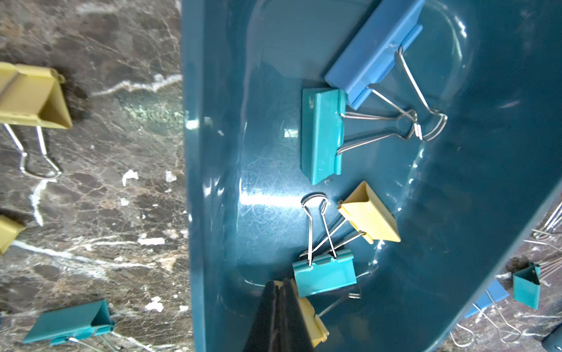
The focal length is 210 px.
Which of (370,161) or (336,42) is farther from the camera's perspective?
(370,161)

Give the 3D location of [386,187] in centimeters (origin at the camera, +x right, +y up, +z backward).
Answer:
(8.0, -0.8, -15.8)

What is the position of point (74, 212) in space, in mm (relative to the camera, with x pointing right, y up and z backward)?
(-138, -23, -136)

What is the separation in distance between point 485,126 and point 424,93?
3.5 centimetres

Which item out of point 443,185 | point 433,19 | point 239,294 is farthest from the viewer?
point 239,294

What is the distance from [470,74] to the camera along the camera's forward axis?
119 millimetres

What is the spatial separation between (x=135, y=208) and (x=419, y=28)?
0.653 feet

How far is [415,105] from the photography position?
13.2 centimetres

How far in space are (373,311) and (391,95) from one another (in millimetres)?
163

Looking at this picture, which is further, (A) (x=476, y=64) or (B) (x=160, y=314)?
(B) (x=160, y=314)

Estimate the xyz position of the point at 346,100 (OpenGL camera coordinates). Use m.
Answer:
(0.037, 0.040, -0.116)

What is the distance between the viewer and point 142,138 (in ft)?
0.403

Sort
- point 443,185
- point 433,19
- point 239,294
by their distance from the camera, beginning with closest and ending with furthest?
point 433,19 → point 443,185 → point 239,294

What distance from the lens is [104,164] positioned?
126 mm

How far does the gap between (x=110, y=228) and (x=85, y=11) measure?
12.2 cm

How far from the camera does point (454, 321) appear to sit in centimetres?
13.1

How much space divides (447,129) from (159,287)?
0.244 m

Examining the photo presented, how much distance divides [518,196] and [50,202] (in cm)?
26.7

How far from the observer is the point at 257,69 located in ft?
0.370

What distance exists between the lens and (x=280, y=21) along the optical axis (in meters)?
0.106

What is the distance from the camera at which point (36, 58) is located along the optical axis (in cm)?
9.9

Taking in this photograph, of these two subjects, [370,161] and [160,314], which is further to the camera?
[160,314]

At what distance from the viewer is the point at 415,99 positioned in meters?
0.131
